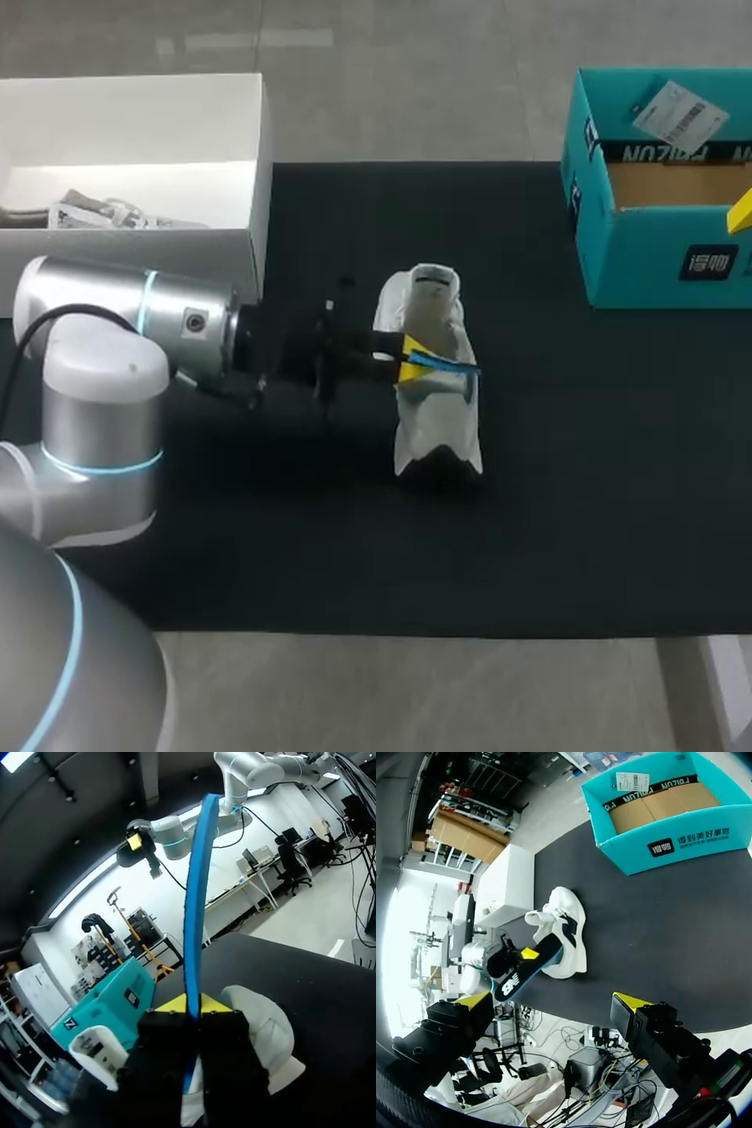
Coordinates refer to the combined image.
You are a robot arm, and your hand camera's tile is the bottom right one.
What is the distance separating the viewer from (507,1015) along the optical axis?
1.929 metres

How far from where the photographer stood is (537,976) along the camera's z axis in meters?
0.628

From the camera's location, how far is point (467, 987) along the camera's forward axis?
494mm

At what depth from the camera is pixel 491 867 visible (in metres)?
0.758

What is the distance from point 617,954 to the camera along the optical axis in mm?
416

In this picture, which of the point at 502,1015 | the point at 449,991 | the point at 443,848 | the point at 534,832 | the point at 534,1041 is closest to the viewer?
the point at 534,1041

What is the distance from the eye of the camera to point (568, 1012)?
19.88 inches

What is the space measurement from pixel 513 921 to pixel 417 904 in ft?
15.510

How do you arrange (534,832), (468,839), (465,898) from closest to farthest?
(465,898) → (534,832) → (468,839)

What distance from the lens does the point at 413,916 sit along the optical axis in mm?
3167

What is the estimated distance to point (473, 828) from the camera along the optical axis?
241.6 cm

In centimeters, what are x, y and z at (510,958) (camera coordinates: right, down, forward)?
(-14.8, 5.2, 44.9)

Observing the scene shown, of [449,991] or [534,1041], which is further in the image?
[449,991]

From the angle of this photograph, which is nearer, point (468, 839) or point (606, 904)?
point (606, 904)

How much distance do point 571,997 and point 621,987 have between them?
17.4 centimetres

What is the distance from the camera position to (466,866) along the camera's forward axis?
4376 mm

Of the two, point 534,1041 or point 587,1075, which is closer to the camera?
point 587,1075

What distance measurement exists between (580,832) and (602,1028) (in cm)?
116.9

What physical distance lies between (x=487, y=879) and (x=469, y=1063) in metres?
2.012

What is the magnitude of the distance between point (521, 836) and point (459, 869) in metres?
2.969

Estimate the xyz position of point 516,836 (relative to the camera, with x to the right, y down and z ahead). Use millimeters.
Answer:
(-915, -2070, 2742)

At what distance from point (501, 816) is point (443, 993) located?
177.17 inches

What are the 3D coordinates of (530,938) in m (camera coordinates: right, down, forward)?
(-0.137, -0.005, 0.675)
